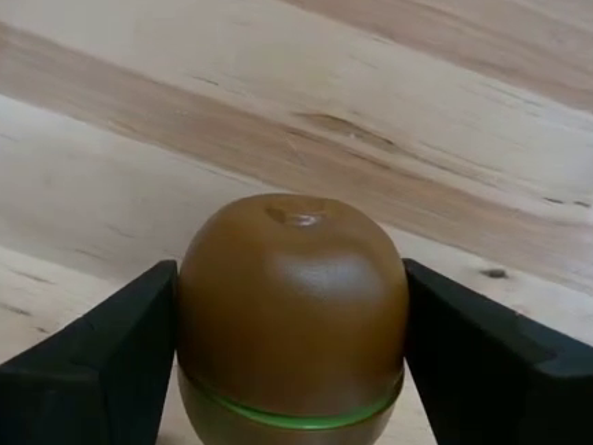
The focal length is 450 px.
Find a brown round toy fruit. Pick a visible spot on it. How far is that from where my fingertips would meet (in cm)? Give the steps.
Where the fingertips would meet: pixel (291, 280), depth ≈ 10.9 cm
Brown round toy fruit: pixel (293, 287), depth ≈ 7.9 cm
Forward = object depth − fingertip depth = 7.9 − 10.9 = -3.0 cm
Right of the fingertips ≈ -0.3 cm
Down from the fingertips ≈ -0.4 cm
Total distance = √(forward² + right² + down²) = √((-3.0)² + (-0.3)² + (-0.4)²) = 3.0 cm
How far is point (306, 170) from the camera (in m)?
0.121
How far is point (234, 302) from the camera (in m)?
0.081
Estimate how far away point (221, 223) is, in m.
0.091
